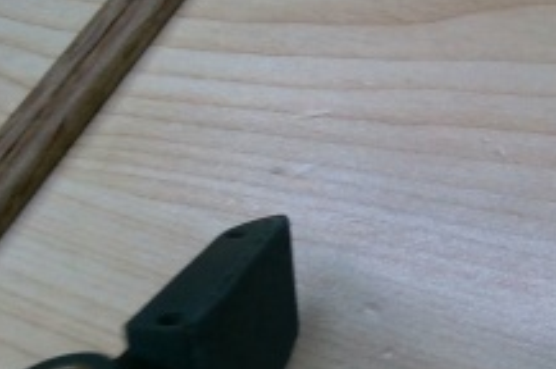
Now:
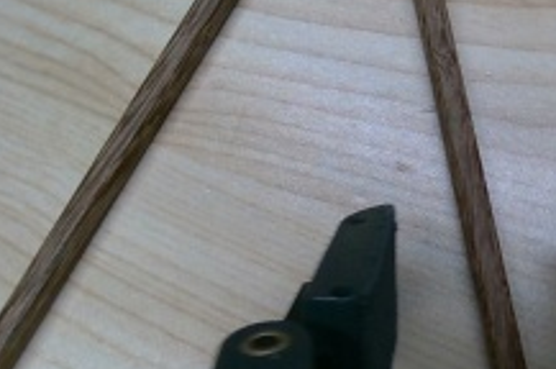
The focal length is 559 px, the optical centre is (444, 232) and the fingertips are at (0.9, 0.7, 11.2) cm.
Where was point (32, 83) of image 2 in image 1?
out of view
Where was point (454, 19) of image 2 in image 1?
[332, 38]
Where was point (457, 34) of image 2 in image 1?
[335, 50]
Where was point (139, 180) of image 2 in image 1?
[32, 210]
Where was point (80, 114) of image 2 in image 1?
out of view
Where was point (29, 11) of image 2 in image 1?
out of view
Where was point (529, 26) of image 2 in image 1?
[402, 40]
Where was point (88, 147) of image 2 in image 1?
out of view
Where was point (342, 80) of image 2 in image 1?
[220, 96]
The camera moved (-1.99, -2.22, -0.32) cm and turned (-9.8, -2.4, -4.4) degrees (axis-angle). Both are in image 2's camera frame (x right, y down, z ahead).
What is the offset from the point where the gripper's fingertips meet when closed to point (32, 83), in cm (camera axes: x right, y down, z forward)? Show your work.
Match in image 1: out of view, so can't triangulate
Depth ~ 12.8 cm
Right of the camera ~ -9.6 cm
Down from the camera ~ -3.5 cm
From the fingertips = (right, down, depth) - fingertips = (-9.6, -3.5, 12.8) - (0.9, 0.7, 11.2) = (-10.5, -4.2, 1.6) cm
Between the fingers? no
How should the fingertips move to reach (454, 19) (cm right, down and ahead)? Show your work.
Match in image 1: (332, 38)
Lens distortion: small
With the camera's turn undone = (332, 38) rotated by (9.8, 2.4, 4.4) degrees = (368, -83)
Parallax in y = -83 - 19 = -102 px
Pixels from centre = -83 - 232 = -315 px
Depth = (focal length * move down - pixels from centre * move ahead) / parallax = (559 * (-2.22) - (-315) * (-0.32)) / (-102) = (-1240.98 - 100.8) / (-102) = -1341.78 / (-102) = 13.2 cm
Right of the camera = (x - centre x) * depth / focal length = (454 - 444) * 13.2 / 559 = 0.2 cm
Down from the camera = (y - centre y) * depth / focal length = (19 - 232) * 13.2 / 559 = -5.0 cm
From the fingertips = (right, down, depth) - fingertips = (0.2, -5.0, 13.2) - (0.9, 0.7, 11.2) = (-0.7, -5.7, 2.0) cm
Between the fingers? no
